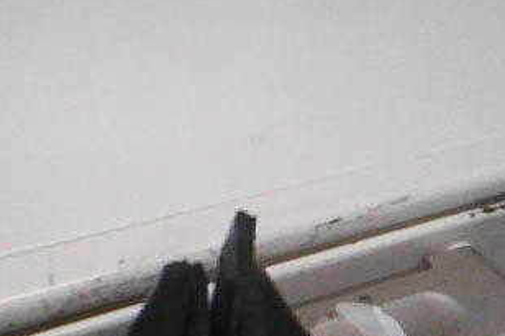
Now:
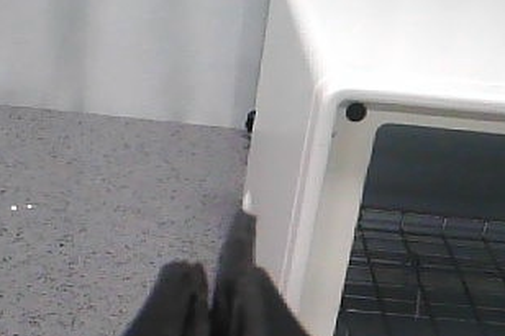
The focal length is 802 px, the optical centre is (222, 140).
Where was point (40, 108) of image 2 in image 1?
out of view
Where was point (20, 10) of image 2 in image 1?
out of view
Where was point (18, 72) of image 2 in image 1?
out of view
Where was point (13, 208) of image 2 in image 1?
out of view
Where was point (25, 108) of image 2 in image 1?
out of view
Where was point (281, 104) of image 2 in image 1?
out of view
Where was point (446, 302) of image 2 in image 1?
out of view
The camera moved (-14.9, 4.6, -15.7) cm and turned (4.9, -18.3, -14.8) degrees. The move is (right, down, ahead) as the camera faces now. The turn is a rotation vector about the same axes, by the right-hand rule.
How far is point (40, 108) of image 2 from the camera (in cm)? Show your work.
In image 1: out of view, so can't triangulate
Estimated depth ≈ 74.4 cm
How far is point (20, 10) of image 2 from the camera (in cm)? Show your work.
In image 1: out of view, so can't triangulate
Estimated depth ≈ 70.2 cm
